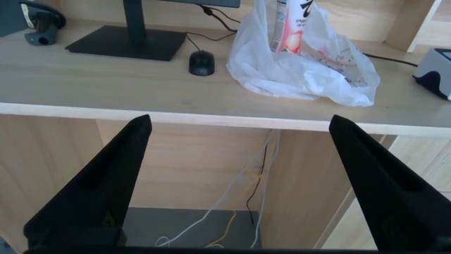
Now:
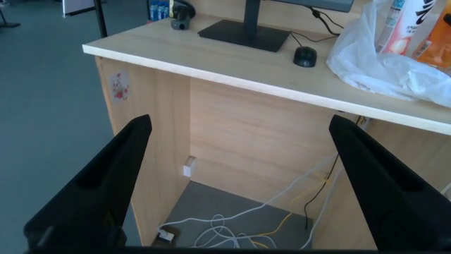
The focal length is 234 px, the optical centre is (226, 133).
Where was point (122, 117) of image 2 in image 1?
out of view
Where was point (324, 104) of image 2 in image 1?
[225, 123]
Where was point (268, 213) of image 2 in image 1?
[213, 219]
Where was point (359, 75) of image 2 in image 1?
[260, 80]
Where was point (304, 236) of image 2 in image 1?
[251, 233]
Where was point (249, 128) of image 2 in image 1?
[173, 139]
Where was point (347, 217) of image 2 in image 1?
[284, 209]
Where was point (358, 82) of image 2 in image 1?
[260, 87]
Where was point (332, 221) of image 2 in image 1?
[273, 213]
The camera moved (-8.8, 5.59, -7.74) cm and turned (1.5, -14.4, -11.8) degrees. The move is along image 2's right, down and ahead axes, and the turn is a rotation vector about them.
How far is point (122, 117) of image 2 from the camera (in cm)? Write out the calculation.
Same point in image 1: out of view, so can't triangulate
Depth by eye ≈ 68.3 cm
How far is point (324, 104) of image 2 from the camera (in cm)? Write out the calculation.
Same point in image 1: (225, 123)
Lens distortion: small
With the camera's turn undone = (225, 123) rotated by (-1.5, 14.4, 11.8) degrees = (286, 135)
Parallax in x = 286 - 324 = -38 px
Pixels from centre = 286 - 226 = 60 px
Depth = (focal length * move right - pixels from centre * move ahead) / parallax = (234 * (-8.8) - 60 * (-7.74)) / (-38) = (-2059.2 - (-464.4)) / (-38) = -1594.8 / (-38) = 42.0 cm
